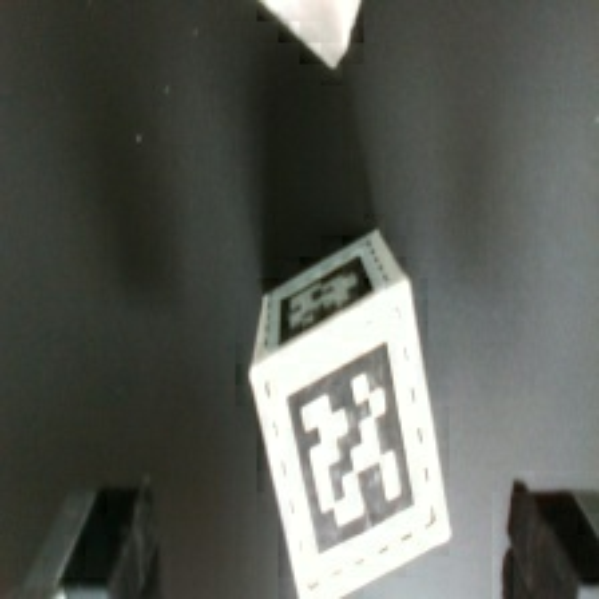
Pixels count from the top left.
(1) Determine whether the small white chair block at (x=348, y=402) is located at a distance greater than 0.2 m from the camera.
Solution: no
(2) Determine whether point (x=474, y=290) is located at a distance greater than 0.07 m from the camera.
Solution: yes
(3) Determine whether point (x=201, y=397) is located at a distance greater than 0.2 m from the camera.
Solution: no
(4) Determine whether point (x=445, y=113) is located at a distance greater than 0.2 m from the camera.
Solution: no
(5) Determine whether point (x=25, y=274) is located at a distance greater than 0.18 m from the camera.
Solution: no
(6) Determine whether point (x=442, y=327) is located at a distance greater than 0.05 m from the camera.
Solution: yes
